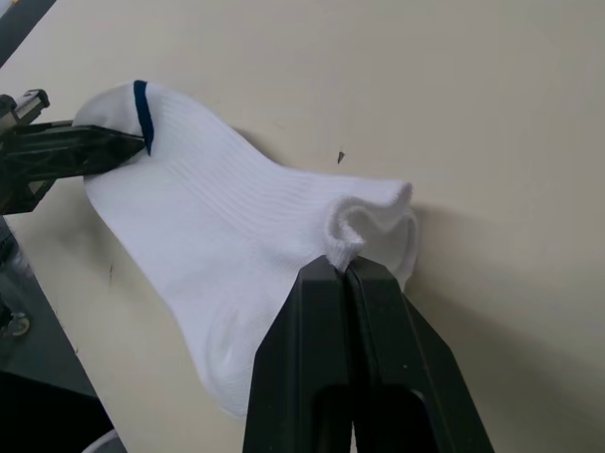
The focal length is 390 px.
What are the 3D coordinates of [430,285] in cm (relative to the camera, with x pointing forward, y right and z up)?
(13.1, 4.3, -2.0)

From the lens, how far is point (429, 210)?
14.3cm

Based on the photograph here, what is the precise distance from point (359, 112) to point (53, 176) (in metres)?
0.186

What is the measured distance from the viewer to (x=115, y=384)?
19.7 cm

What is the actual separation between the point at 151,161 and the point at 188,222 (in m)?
0.053

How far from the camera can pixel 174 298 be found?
6.97 inches

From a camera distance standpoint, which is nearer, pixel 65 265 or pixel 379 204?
pixel 379 204

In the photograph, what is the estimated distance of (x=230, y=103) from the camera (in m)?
0.248

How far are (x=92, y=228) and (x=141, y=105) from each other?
10.5 centimetres

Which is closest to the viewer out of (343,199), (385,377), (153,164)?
(385,377)

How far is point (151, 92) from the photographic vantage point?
8.56 inches

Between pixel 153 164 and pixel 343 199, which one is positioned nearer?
pixel 343 199

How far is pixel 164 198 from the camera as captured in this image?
20.9 centimetres

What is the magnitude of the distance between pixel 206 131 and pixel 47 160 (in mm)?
103

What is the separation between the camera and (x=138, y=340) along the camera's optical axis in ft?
0.657

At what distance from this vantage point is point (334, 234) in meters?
0.089

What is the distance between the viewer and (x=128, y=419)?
7.22 inches

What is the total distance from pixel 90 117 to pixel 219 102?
7.8 cm

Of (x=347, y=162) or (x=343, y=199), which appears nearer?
(x=343, y=199)

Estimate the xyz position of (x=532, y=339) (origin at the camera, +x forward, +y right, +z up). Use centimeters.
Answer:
(11.4, 6.9, -3.4)

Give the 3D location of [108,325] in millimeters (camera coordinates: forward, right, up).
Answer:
(219, -110, -56)

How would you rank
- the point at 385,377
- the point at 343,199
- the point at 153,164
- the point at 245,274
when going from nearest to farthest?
1. the point at 385,377
2. the point at 343,199
3. the point at 245,274
4. the point at 153,164

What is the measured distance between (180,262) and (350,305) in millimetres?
129
